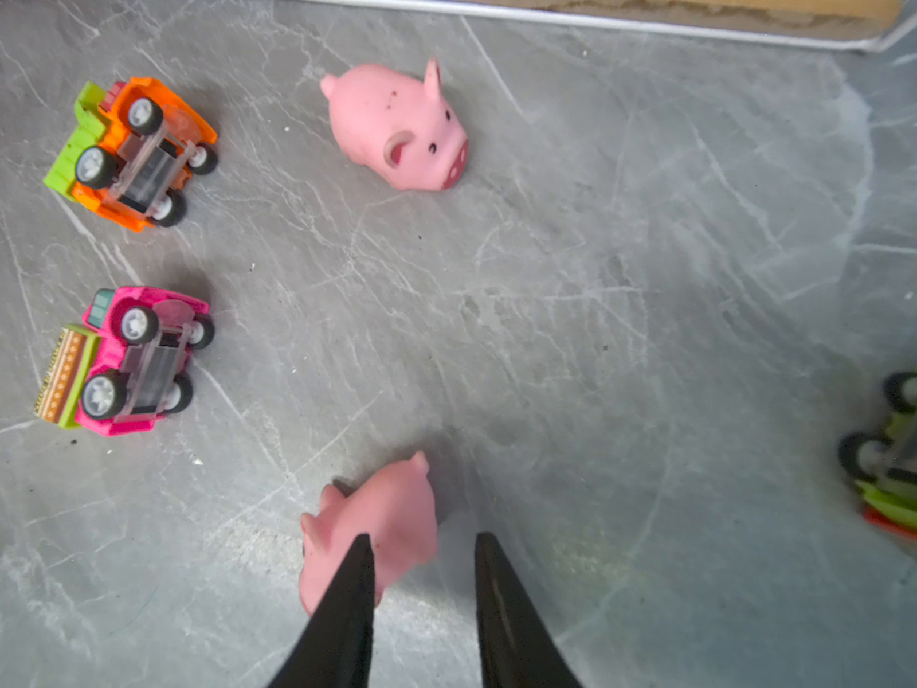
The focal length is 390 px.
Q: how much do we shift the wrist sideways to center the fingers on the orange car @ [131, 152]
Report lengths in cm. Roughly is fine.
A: Left: 10 centimetres
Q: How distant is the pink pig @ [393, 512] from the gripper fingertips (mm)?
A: ~20 millimetres
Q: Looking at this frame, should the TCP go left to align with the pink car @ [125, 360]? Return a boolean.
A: True
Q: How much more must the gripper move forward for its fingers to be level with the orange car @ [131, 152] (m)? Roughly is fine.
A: ~0.08 metres
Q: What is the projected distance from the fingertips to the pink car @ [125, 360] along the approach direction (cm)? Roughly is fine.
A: ~4 centimetres
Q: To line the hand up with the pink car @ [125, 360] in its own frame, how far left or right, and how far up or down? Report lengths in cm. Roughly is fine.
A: Left: 9 centimetres / up: 3 centimetres
